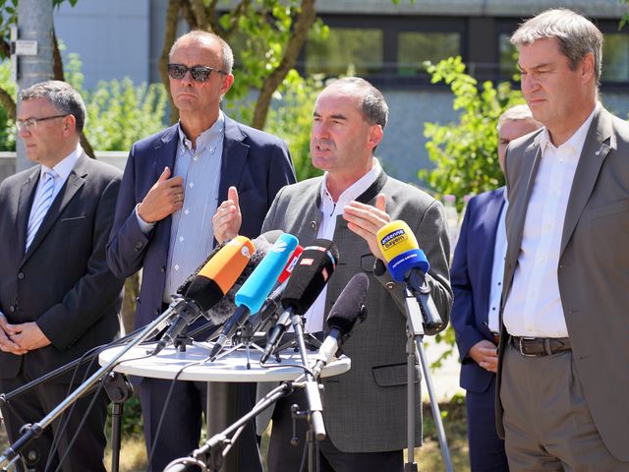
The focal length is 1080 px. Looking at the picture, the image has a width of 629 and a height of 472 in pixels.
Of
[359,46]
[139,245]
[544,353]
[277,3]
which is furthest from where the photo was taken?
[359,46]

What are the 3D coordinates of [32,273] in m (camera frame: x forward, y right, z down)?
(5.67, -1.48, 0.20)

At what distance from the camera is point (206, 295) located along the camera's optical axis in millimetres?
3455

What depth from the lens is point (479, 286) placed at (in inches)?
213

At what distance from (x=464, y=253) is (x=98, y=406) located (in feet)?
6.87

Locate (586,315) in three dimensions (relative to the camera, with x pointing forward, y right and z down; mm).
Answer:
(3779, 954, 278)

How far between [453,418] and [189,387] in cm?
363

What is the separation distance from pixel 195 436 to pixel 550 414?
1.73 m

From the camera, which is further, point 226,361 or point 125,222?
point 125,222

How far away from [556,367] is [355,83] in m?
1.47

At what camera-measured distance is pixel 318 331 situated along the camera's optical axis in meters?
4.37

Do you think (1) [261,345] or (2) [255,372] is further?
(1) [261,345]

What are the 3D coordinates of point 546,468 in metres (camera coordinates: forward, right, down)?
(4.03, 0.87, 0.87)

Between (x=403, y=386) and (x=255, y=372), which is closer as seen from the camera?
(x=255, y=372)

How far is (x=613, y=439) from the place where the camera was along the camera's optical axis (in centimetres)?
374

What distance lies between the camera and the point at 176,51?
205 inches

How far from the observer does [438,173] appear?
26.9 ft

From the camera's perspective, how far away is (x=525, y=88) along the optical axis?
3.97 metres

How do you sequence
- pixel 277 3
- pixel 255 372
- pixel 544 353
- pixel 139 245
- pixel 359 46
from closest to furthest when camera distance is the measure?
pixel 255 372
pixel 544 353
pixel 139 245
pixel 277 3
pixel 359 46

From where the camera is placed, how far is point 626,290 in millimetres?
3776

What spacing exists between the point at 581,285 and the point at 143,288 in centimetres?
215

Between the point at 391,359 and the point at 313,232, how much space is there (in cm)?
63

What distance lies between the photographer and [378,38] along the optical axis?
21.9 metres
